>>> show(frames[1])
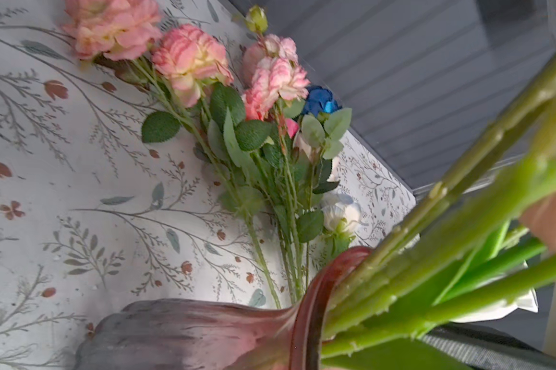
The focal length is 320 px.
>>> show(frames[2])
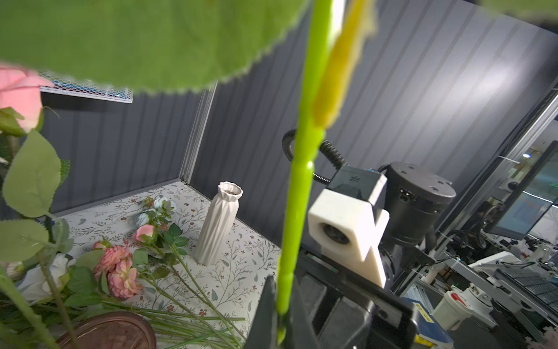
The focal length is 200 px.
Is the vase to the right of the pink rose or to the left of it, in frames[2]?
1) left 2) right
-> 2
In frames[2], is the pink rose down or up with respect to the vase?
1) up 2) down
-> 2
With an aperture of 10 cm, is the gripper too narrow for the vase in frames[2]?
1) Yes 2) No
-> 2
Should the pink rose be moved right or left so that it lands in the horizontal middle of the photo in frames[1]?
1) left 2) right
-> 2
